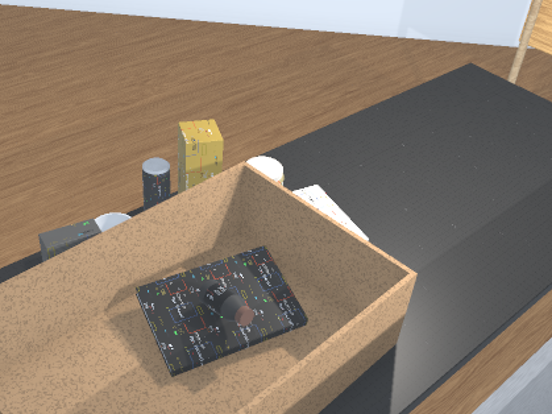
| extra depth of the can at (156, 182) over the bottle at (225, 302) | 0.208 m. |
| extra depth of the surface at (386, 194) over the book at (203, 328) | 0.396 m. |
| the surface at (125, 274) camera distance | 1.202 m. |
